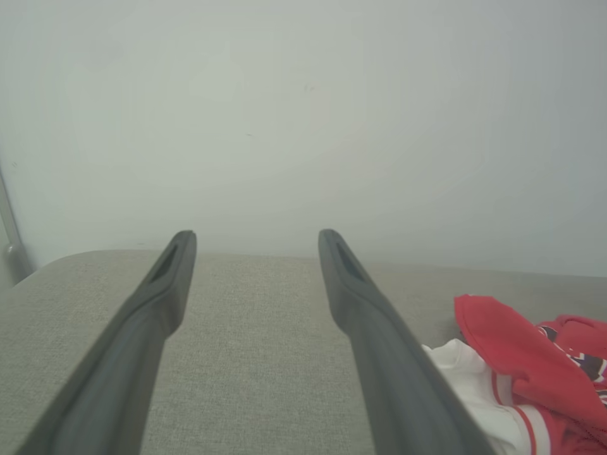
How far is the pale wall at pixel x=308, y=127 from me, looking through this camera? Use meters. 0.586
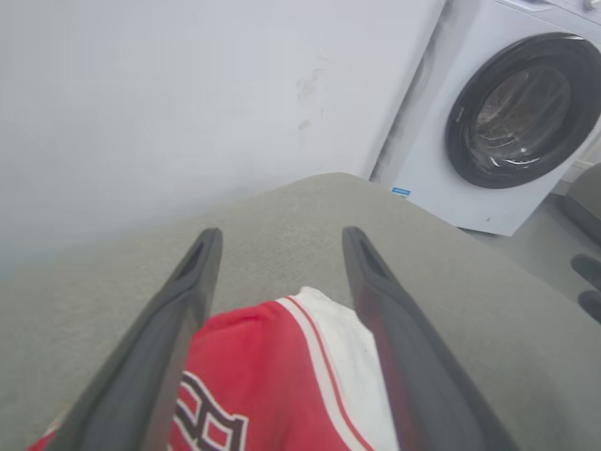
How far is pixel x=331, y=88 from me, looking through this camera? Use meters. 0.626
